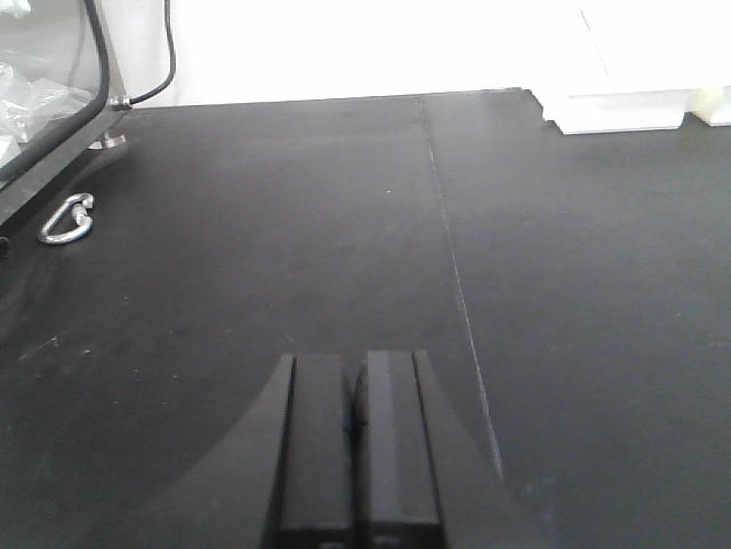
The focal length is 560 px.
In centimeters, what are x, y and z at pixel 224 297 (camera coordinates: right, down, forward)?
(-9.6, 3.7, 42.3)

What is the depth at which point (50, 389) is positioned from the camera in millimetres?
350

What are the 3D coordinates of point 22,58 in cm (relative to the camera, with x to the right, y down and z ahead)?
(-34.9, -20.0, 60.0)

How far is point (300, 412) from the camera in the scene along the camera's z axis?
0.093 metres

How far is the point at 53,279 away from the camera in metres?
0.461

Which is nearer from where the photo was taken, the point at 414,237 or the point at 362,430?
the point at 362,430

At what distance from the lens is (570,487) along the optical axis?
0.270m

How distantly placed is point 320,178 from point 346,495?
53.0cm

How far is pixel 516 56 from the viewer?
799mm

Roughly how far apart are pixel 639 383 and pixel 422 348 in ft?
0.411

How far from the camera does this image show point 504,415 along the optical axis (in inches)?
12.18

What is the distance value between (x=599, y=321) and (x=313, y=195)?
11.67 inches

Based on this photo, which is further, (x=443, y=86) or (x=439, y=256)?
(x=443, y=86)

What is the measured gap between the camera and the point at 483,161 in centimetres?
60.3

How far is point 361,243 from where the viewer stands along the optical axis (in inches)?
18.82

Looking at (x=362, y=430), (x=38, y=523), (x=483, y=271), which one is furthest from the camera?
(x=483, y=271)

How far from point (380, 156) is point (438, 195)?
11.8 cm

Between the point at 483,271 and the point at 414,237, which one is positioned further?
the point at 414,237

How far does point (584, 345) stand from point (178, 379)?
0.829 ft

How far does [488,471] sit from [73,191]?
628mm

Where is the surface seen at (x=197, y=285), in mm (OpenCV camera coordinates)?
(-121, 29, 441)

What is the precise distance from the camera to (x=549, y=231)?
1.546 ft

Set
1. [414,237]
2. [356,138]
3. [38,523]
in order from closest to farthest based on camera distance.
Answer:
[38,523], [414,237], [356,138]
